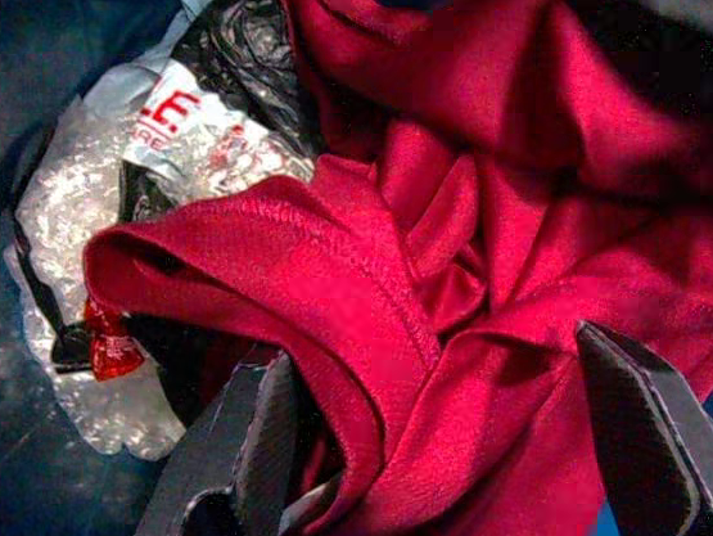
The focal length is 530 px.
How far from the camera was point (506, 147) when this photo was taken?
0.15 metres

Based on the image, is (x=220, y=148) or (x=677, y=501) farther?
(x=220, y=148)

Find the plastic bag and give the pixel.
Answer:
[103, 201]

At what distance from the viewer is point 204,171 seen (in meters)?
0.21

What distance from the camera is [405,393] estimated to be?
10.7 cm

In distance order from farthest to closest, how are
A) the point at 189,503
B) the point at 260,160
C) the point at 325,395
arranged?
the point at 260,160 > the point at 325,395 > the point at 189,503

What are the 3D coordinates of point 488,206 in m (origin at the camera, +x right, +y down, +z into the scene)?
(0.037, -0.017, 0.146)

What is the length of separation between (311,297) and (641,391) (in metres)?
0.06

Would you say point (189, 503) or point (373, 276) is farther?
point (373, 276)

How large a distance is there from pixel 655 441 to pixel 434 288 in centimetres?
7.3

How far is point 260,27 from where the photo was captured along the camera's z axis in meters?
0.21

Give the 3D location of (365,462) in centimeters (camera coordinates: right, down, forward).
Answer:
(0.2, 3.7, 10.0)

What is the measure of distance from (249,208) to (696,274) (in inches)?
4.30

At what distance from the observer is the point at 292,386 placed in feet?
0.32

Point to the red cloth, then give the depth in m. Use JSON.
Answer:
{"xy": [474, 162], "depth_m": 0.157}

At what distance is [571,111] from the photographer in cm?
11.4

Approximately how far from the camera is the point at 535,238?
0.15 m

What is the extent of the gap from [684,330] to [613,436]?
5.8cm

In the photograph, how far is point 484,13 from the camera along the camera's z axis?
5.15 inches
